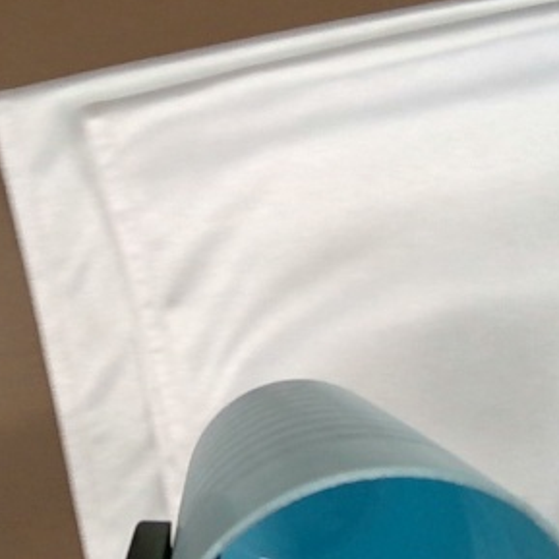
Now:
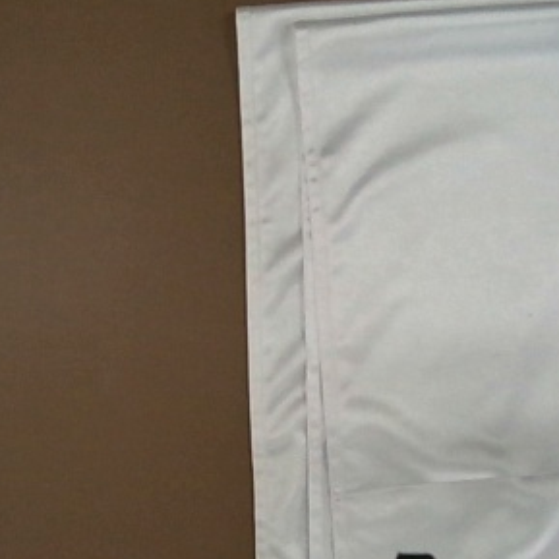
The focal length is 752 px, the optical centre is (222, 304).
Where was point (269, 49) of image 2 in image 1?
[54, 154]
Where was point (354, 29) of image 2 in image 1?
[183, 101]
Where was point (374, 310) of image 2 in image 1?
hidden
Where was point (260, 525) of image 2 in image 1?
out of view
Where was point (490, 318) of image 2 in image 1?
hidden
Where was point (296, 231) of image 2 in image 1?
[143, 433]
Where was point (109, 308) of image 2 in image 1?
out of view
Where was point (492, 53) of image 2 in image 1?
[402, 106]
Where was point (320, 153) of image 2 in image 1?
[160, 306]
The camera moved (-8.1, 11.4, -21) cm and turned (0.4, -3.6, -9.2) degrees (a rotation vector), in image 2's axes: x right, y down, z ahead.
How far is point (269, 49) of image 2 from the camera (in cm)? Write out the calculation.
In image 1: (54, 154)
Lens distortion: small
Corrected for the turn = (54, 154) rotated by (-0.4, 3.6, 9.2) degrees = (128, 140)
Parallax in x = 128 - 269 = -141 px
Pixels from centre = 128 - 222 = -94 px
Depth = (focal length * move right - pixels from centre * move ahead) / parallax = (752 * (-8.1) - (-94) * (-21)) / (-141) = (-6091.2 - 1974) / (-141) = -8065.2 / (-141) = 57.2 cm
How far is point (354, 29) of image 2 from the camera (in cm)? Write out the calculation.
In image 1: (183, 101)
Lens distortion: small
Corrected for the turn = (183, 101) rotated by (-0.4, 3.6, 9.2) degrees = (263, 107)
Parallax in x = 263 - 354 = -91 px
Pixels from centre = 263 - 222 = 41 px
Depth = (focal length * move right - pixels from centre * move ahead) / parallax = (752 * (-8.1) - 41 * (-21)) / (-91) = (-6091.2 - (-861)) / (-91) = -5230.2 / (-91) = 57.5 cm
